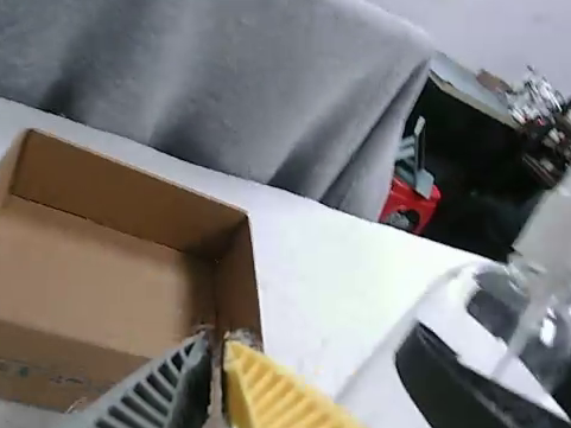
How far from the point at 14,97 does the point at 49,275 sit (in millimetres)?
220

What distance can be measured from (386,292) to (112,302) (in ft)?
0.866

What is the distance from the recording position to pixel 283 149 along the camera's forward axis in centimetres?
58.7

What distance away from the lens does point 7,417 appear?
24.1 cm

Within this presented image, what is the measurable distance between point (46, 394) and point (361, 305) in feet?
0.915

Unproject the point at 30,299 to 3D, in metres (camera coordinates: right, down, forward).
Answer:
(-0.151, 0.050, 0.308)

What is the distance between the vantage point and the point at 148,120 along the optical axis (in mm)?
511

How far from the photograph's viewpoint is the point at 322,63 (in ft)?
1.758

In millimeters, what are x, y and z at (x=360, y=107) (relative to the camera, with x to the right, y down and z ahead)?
(79, -113, 580)

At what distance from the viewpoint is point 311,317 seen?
42.3 cm

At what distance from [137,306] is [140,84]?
23.2 centimetres

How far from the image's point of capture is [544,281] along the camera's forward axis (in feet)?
0.444

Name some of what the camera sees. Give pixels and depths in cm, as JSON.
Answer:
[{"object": "grey cloth", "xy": [176, 64], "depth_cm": 49.1}]

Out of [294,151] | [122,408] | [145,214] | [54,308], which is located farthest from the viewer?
[294,151]

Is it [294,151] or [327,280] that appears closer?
[327,280]

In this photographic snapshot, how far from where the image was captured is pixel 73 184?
37.7 centimetres

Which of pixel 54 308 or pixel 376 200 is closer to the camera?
pixel 54 308

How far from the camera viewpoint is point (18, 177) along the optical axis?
1.212ft
